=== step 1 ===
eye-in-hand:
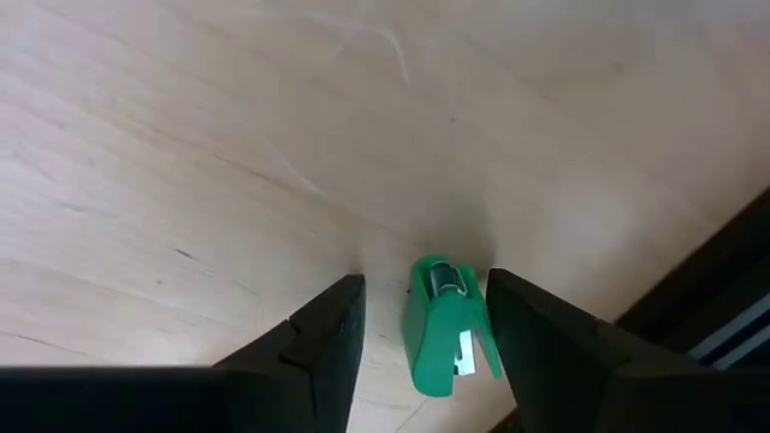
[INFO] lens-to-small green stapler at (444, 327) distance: 9.3 centimetres.
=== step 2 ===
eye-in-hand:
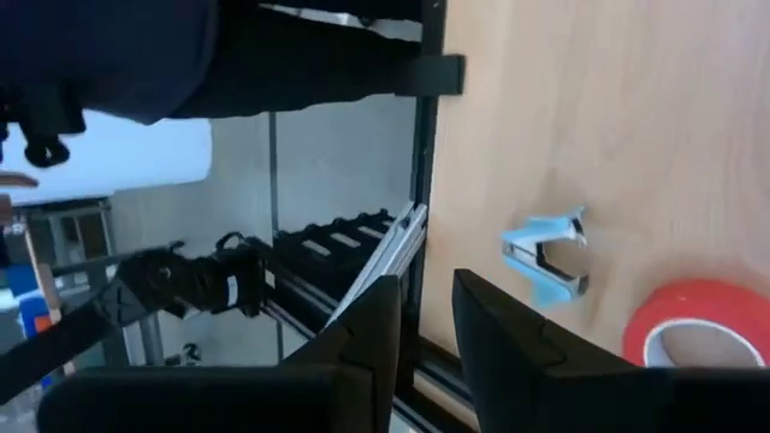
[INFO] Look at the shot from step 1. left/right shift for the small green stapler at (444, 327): Right 0.4 centimetres.
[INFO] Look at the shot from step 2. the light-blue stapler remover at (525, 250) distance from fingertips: 13.3 centimetres.
